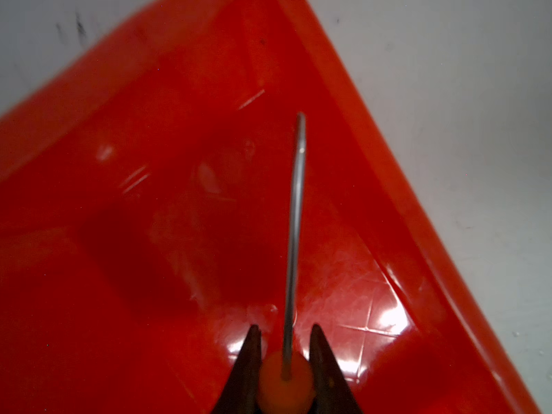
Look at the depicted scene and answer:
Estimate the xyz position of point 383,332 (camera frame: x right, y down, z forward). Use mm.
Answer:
(56, 61, 120)

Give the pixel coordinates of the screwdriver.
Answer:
(294, 222)

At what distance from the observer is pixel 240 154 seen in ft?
0.373

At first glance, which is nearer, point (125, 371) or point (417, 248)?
point (417, 248)

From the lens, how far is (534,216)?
11.9 centimetres

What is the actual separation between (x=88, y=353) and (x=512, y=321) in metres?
0.204

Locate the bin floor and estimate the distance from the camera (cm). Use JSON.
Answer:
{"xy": [115, 279], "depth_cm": 11.9}

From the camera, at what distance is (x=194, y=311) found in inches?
4.75

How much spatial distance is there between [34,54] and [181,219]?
104 mm

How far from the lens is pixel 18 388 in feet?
0.238

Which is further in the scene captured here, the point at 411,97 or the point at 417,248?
the point at 411,97

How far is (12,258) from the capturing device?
8.6 cm

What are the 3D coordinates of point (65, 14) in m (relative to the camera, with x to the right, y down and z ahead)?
(-0.102, -0.087, 0.114)

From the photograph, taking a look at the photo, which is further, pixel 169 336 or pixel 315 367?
pixel 169 336

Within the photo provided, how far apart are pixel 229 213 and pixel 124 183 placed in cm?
4.9

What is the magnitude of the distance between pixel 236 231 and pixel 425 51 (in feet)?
0.416

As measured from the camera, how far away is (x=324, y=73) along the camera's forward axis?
0.058 meters

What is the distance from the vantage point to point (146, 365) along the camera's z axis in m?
0.112

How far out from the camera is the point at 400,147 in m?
0.117
